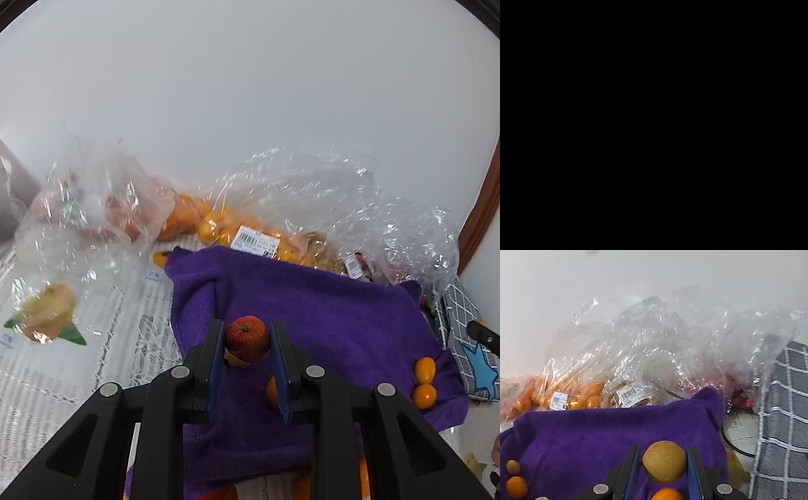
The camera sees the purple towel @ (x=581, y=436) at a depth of 295 millimeters.
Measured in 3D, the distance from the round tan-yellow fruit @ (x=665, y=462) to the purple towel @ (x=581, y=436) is 236 millimeters.
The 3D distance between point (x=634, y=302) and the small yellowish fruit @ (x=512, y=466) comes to 371 millimeters.
